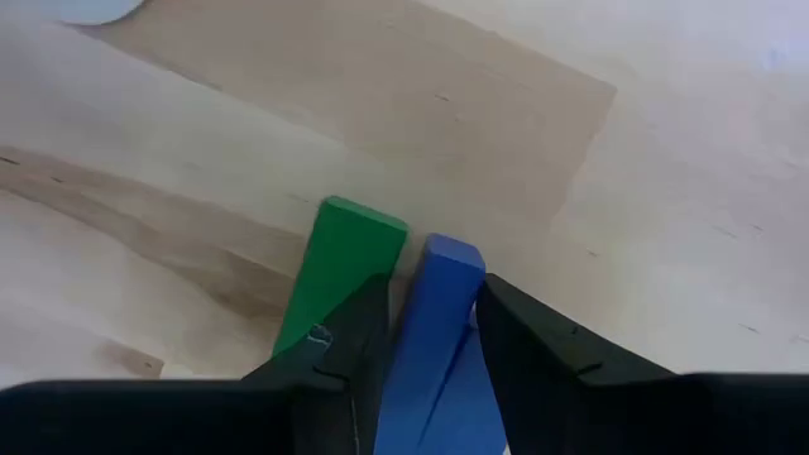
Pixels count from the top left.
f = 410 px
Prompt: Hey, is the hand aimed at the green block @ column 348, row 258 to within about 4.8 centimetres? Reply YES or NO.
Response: YES

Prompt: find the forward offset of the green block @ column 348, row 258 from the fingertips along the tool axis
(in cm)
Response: 0.6 centimetres

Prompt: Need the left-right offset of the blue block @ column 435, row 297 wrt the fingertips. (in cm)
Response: left: 0.2 centimetres

